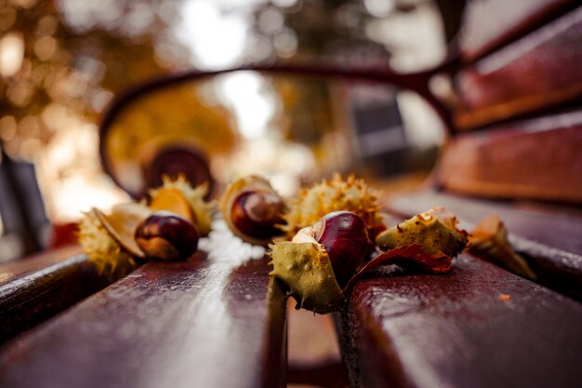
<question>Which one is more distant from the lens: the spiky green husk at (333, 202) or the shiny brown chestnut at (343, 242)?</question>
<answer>The spiky green husk</answer>
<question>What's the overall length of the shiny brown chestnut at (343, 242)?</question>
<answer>31 mm</answer>
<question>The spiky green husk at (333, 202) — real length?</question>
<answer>49 mm</answer>
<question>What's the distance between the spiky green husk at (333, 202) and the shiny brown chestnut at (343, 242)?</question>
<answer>55 mm</answer>
